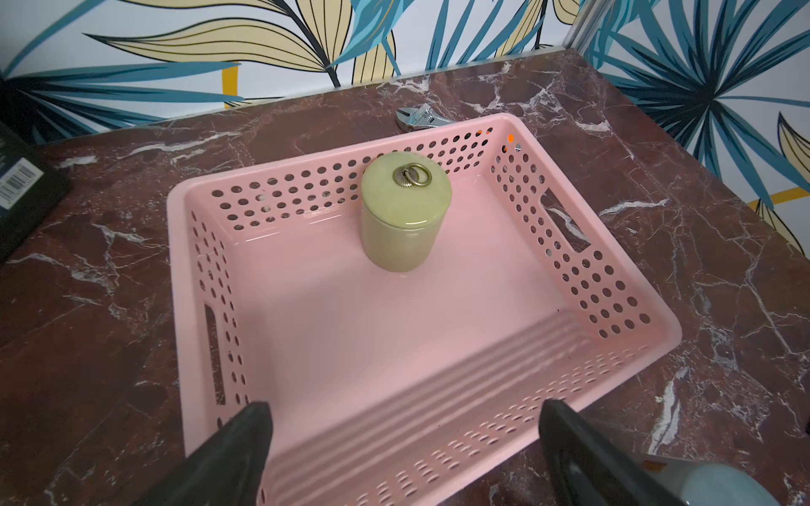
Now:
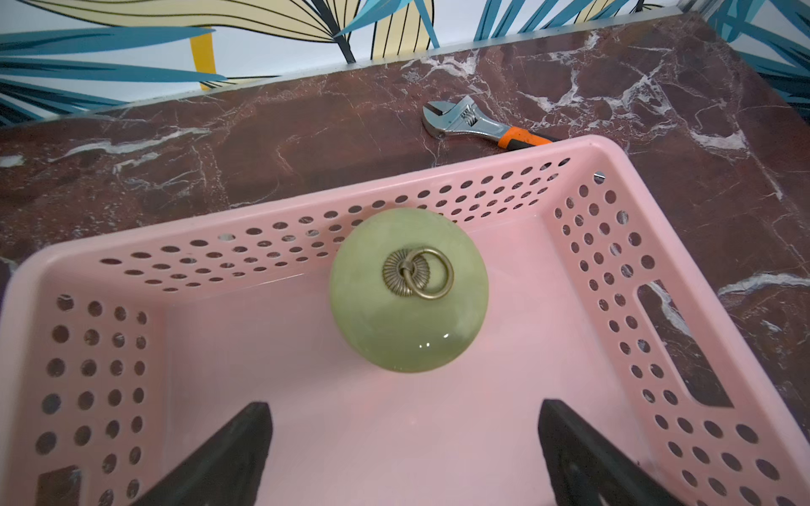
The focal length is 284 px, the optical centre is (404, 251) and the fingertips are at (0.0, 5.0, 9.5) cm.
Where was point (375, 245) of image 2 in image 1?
[386, 165]
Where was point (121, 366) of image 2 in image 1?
[218, 268]
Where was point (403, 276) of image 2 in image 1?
[405, 175]
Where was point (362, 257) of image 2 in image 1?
[380, 171]
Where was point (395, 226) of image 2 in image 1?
[395, 157]
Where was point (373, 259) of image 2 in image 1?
[386, 171]
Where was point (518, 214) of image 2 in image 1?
[468, 174]
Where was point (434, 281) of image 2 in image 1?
[422, 179]
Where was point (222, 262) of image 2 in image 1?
[281, 201]
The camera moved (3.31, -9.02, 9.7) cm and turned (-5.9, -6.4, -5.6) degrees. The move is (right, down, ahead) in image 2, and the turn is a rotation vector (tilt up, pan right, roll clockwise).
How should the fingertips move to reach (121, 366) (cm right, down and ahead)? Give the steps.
Same point in image 1: (218, 268)
Lens distortion: small
Without the rotation = (218, 268) rotated by (5.9, 6.4, 5.6) degrees = (261, 223)
Shift in y = 223 - 366 = -143 px
Pixels from centre = 223 - 251 = -28 px
Depth = (focal length · move down - pixels from centre · move ahead) / shift = (284 · (-9.02) - (-28) · 9.7) / (-143) = (-2561.68 - (-271.6)) / (-143) = -2290.08 / (-143) = 16.0 cm
Right of the camera ≈ -16.0 cm
Down from the camera ≈ 6.1 cm
Offset = (right, down, depth) - fingertips = (-16.0, 6.1, 16.0) - (0.0, 5.0, 9.5) = (-16.0, 1.1, 6.5) cm
Would the fingertips close on that exact spot? no
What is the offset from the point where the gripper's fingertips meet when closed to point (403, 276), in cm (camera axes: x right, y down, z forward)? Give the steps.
Same point in image 1: (405, 175)
Lens distortion: small, but non-square pixels can throw off triangulation
Estimated depth ≈ 12.9 cm
Right of the camera = (x - centre x) · depth / focal length = (403 - 404) · 12.9 / 284 = 0.0 cm
Down from the camera = (y - centre y) · depth / focal length = (276 - 251) · 12.9 / 284 = 1.1 cm
Offset = (right, down, depth) - fingertips = (0.0, 1.1, 12.9) - (0.0, 5.0, 9.5) = (0.0, -3.9, 3.4) cm
Would the fingertips close on that exact spot? no
